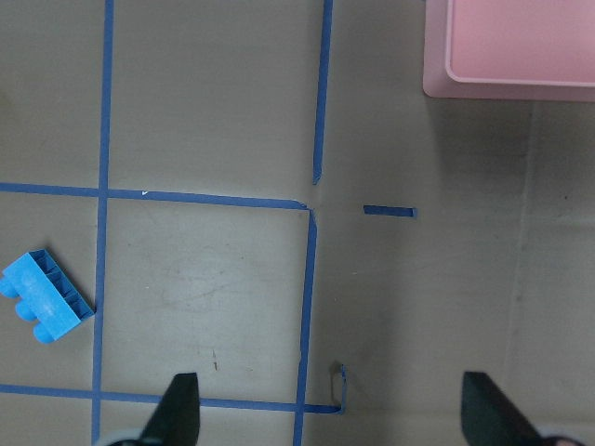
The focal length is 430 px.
[request] left or right to line up w/ the blue block located at (33, 278)?
[reply] left
[request] How far must I push the gripper forward so the fingertips line up with the blue block located at (33, 278)? Answer in cm. Leave out the unit.
[reply] 31.4
